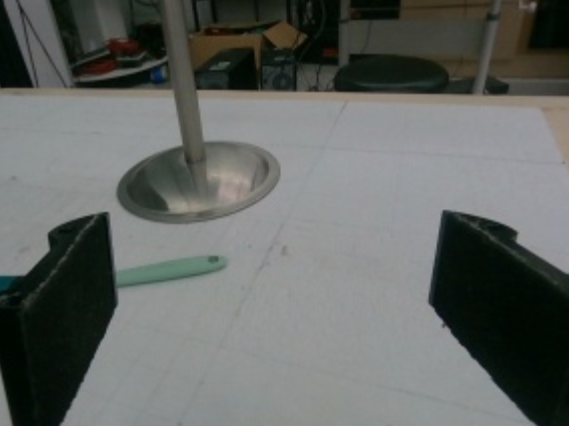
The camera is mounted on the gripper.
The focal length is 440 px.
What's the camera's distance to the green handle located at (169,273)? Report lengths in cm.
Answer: 28.1 cm from the camera.
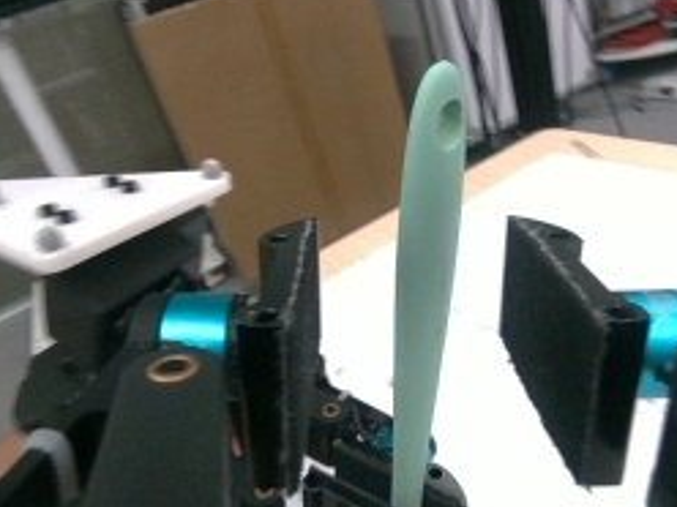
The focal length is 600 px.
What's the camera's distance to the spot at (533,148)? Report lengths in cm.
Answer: 73.3 cm from the camera.
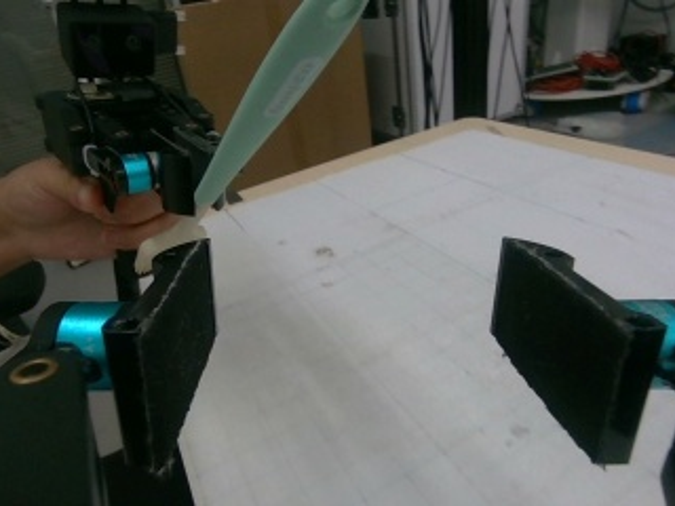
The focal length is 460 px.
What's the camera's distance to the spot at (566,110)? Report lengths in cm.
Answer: 278.0 cm from the camera.
